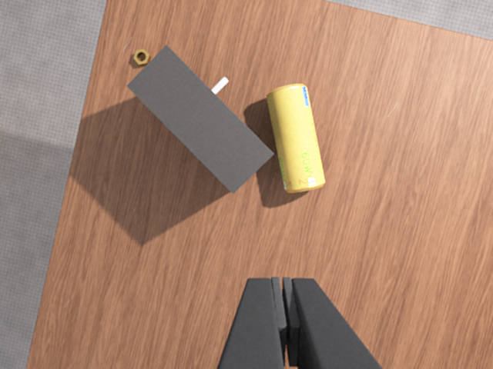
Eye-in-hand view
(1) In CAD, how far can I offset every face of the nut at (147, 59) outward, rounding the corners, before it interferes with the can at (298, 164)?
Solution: About 169 mm
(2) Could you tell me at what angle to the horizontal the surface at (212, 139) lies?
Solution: About 0°
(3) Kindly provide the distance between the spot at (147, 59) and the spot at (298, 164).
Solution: About 249 mm
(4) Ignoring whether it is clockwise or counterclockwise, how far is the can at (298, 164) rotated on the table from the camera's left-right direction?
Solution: About 79°
